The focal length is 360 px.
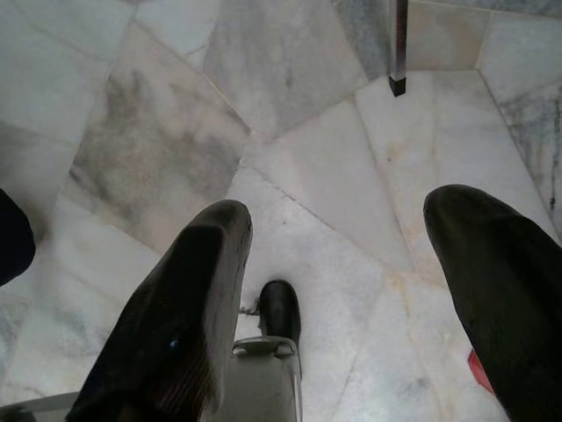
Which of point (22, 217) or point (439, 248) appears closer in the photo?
point (439, 248)

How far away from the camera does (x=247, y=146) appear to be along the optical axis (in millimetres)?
668

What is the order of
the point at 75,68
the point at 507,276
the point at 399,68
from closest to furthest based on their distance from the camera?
the point at 507,276, the point at 399,68, the point at 75,68

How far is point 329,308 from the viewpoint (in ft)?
2.093

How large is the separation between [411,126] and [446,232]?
0.622 m

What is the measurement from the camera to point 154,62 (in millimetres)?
692

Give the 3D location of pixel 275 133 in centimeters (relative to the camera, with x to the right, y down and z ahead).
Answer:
(-1.4, -13.6, 66.7)

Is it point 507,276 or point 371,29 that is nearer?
point 507,276

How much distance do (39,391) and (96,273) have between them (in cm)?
24.0

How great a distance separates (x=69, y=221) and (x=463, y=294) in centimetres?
74.7

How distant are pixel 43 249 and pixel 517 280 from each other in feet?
2.615

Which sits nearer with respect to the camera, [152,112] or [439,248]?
[439,248]

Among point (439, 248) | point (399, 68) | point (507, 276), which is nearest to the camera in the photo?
point (507, 276)

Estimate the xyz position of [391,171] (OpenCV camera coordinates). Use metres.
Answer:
(0.199, -0.062, 0.652)

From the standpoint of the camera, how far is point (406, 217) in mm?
643

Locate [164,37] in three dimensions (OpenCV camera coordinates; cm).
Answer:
(-23.2, -33.1, 69.6)

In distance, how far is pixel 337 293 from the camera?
63.9cm

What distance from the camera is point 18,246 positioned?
1.952 ft

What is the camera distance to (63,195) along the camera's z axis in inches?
26.88

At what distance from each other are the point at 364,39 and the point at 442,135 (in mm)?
233

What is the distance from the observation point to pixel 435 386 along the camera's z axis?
62.6 cm

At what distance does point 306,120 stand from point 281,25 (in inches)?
7.59

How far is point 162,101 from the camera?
685 millimetres
